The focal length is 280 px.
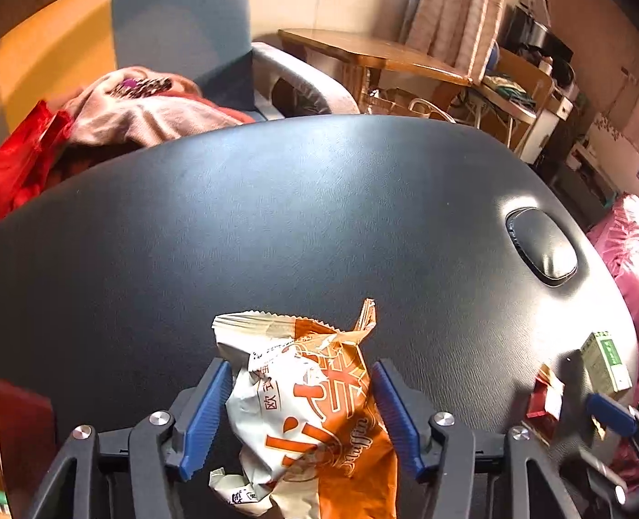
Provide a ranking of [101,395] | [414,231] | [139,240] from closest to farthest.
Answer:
1. [101,395]
2. [139,240]
3. [414,231]

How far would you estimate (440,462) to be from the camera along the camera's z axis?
2.05 inches

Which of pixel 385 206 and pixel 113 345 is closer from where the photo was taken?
pixel 113 345

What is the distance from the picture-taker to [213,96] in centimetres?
64.9

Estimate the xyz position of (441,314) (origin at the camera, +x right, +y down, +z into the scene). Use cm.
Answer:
(8.6, 3.6, 18.1)

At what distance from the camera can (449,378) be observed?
0.153 m

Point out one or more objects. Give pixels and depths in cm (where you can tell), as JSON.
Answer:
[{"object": "armchair", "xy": [179, 38]}, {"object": "oval cushion insert", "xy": [542, 252]}, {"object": "black padded counter", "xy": [261, 225], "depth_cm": 20.3}, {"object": "crumpled orange-and-white snack bag", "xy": [307, 431], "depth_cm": 8.1}]

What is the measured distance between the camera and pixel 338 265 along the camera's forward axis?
0.191m

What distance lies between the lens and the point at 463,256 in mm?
219

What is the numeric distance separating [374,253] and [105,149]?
40.8cm

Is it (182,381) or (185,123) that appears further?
(185,123)

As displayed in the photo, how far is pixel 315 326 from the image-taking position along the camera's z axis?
0.370 ft

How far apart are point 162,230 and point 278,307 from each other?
10.9cm

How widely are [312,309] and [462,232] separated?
16.5cm

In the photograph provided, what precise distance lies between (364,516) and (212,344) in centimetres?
12.0

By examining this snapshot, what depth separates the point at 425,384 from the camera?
14.9 centimetres

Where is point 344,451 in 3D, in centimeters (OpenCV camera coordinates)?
(1.0, 6.8, 8.3)

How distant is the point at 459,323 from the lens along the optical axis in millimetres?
179
